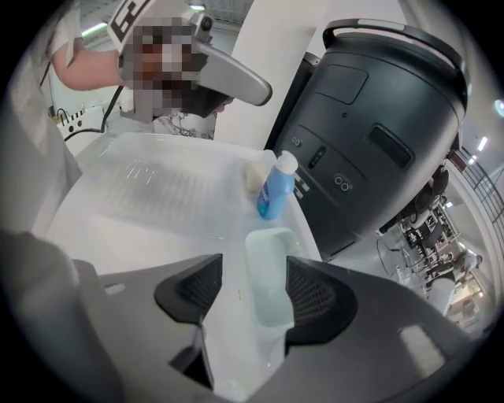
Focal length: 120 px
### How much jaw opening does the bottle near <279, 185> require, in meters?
Roughly 0.042 meters.

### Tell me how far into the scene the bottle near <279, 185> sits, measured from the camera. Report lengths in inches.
Estimated at 6.4 inches.

